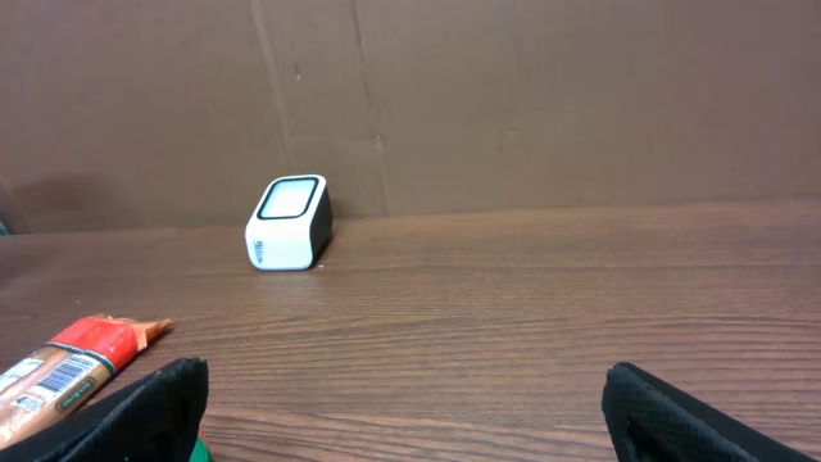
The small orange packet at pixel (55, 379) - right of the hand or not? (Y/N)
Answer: N
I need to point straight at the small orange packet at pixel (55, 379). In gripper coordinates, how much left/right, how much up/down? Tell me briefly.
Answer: The gripper should go 12.0 inches left and 7.7 inches down.
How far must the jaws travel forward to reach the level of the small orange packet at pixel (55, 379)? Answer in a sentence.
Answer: To be level with the small orange packet at pixel (55, 379), the gripper must still advance 7.8 inches.
